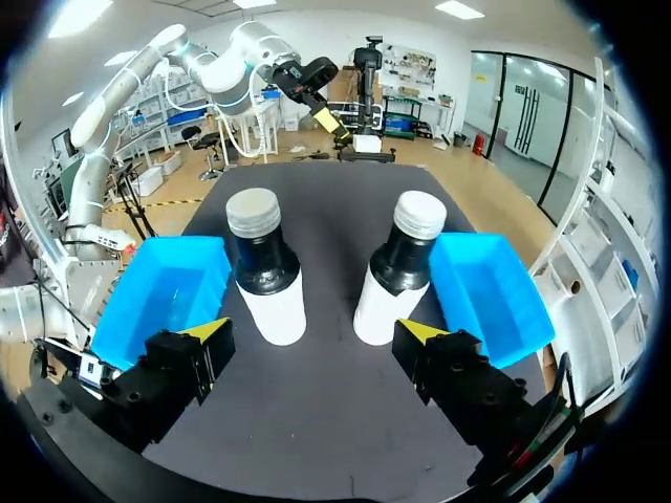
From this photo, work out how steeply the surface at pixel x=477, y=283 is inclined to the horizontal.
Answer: ~2°
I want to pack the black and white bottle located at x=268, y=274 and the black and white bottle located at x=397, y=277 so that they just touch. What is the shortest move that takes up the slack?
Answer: ~58 millimeters
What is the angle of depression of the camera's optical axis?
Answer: ~46°
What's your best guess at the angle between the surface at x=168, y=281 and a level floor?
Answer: ~2°
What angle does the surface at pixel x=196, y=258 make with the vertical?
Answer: ~3°
